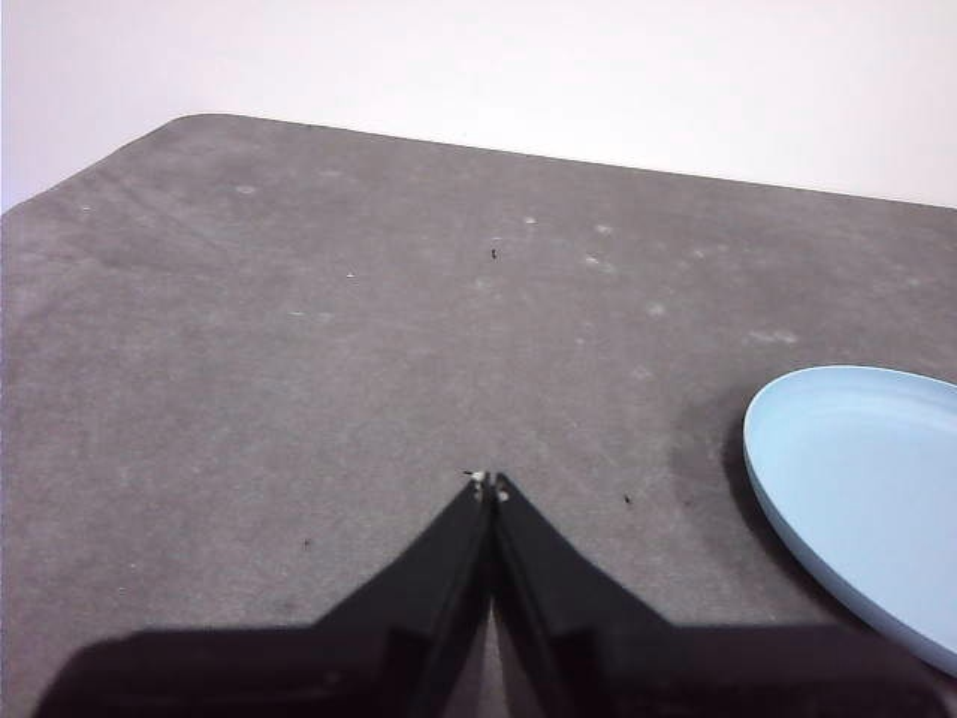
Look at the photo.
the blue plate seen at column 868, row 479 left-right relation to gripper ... right
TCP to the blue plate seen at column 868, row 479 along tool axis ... 7.1 inches
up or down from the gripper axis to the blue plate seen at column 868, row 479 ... down
